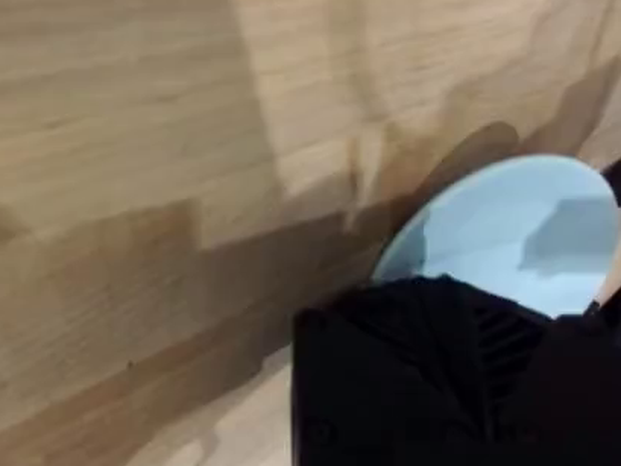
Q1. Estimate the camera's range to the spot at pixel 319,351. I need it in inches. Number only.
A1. 5.9

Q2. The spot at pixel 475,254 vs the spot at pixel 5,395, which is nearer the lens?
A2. spot at pixel 5,395

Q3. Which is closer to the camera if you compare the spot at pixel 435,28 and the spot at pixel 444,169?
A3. spot at pixel 435,28

